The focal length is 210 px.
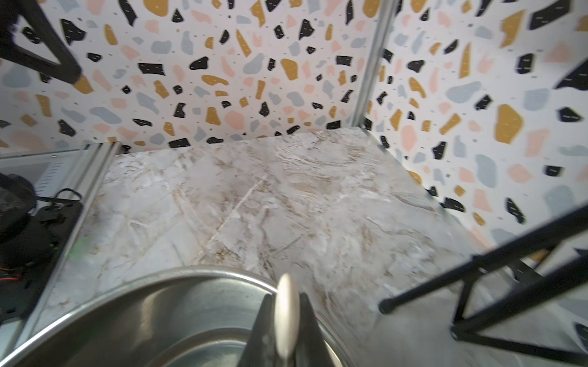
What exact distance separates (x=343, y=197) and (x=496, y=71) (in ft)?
1.086

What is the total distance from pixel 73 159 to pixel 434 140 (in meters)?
0.856

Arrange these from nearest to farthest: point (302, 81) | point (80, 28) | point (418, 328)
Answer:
point (418, 328) < point (80, 28) < point (302, 81)

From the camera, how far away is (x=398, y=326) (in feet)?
1.015

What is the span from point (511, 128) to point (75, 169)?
876 millimetres

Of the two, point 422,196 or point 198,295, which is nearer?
point 198,295

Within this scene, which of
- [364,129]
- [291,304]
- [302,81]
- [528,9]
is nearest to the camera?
[291,304]

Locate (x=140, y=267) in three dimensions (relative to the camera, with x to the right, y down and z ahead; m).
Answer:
(-0.249, 0.126, 0.337)

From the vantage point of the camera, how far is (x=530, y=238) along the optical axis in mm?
180

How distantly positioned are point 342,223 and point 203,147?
40.3cm

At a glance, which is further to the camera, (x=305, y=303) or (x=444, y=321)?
(x=444, y=321)

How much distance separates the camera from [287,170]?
528mm

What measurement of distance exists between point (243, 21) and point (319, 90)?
263 mm

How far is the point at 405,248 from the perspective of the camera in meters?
0.399

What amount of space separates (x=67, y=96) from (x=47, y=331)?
0.562 meters

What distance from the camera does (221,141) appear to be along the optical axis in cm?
64.7

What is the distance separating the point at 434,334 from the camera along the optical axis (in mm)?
306

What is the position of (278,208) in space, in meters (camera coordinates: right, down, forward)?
(-0.032, 0.048, 0.441)

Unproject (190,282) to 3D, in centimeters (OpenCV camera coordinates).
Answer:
(-8.7, 7.7, 17.6)

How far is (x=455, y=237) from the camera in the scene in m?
0.426

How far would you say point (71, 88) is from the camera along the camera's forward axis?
46.3cm

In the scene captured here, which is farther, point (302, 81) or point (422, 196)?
point (302, 81)

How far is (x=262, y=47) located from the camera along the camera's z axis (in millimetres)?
532
